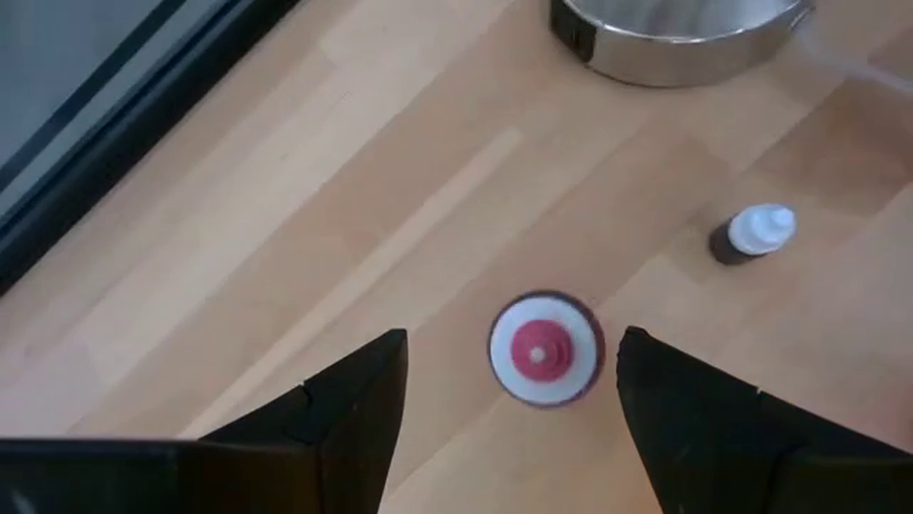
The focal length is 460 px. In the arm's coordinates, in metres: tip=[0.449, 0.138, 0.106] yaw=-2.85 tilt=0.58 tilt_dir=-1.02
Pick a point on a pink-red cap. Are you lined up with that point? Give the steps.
Pink-red cap: at (545, 350)
Spot straight below the gripper: (522, 350)
Error right in the picture: about 0.010 m
Error up in the picture: about 0.000 m
Picture right, in the arm's axes = (cos(yaw), sin(yaw)) = (cos(-2.85), sin(-2.85)) = (-0.958, -0.287)
Picture up, in the arm's axes = (-sin(yaw), cos(yaw)) = (0.287, -0.958)
Move = error right * picture right + error up * picture up = 0.010 * (-0.958, -0.287) + 0.000 * (0.287, -0.958) = (-0.010, -0.003) m
Goal = tip + move = (0.449, 0.138) + (-0.010, -0.003) = (0.439, 0.135) m
Length of the move = sqrt((-0.010)^2 + (-0.003)^2) = 0.010 m
Lined up (within 0.02 m)? 0.010 < 0.02, so yes
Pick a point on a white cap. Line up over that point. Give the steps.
White cap: at (752, 236)
Spot straight below the gripper: (522, 350)
Error right in the picture: about 0.086 m
Error up in the picture: about 0.040 m
Picture right, in the arm's axes = (cos(yaw), sin(yaw)) = (cos(-2.85), sin(-2.85)) = (-0.958, -0.287)
Picture up, in the arm's axes = (-sin(yaw), cos(yaw)) = (0.287, -0.958)
Move = error right * picture right + error up * picture up = 0.086 * (-0.958, -0.287) + 0.040 * (0.287, -0.958) = (-0.071, -0.063) m
Goal = tip + move = (0.449, 0.138) + (-0.071, -0.063) = (0.378, 0.075) m
Length of the move = sqrt((-0.071)^2 + (-0.063)^2) = 0.095 m
Lined up already (within 0.02 m)? 0.095 >= 0.02, so no
